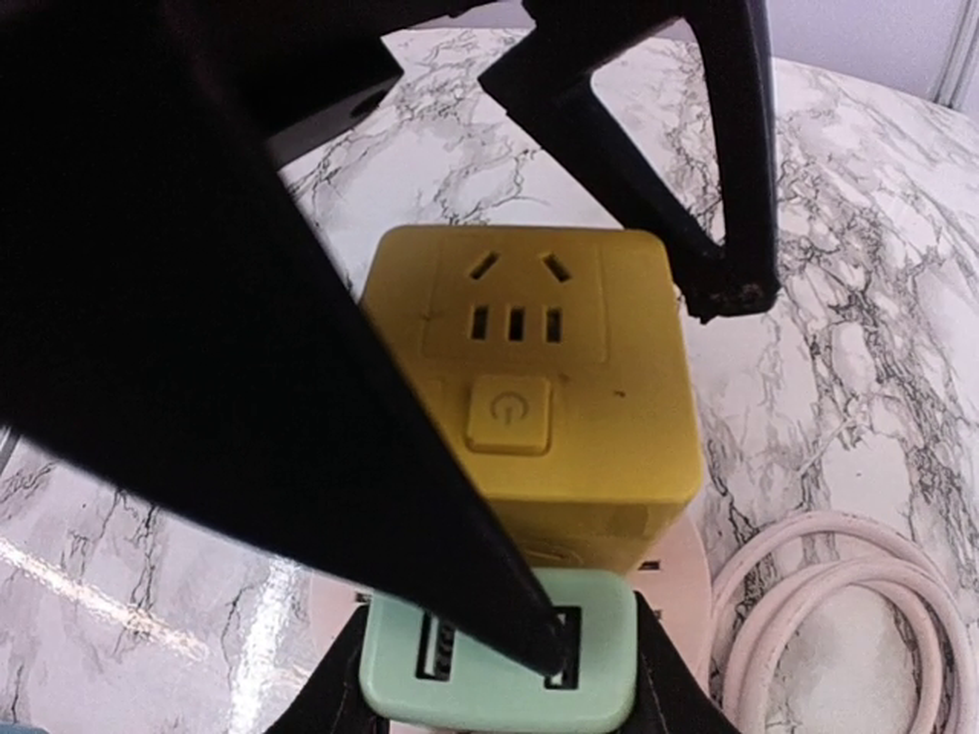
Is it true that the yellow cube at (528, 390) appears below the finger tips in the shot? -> No
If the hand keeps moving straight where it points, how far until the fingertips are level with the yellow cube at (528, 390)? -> 0.9 cm
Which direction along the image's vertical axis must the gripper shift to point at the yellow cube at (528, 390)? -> Up
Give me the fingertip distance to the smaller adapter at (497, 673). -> 3.1 cm
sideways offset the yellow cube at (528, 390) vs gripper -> Right by 0.7 cm
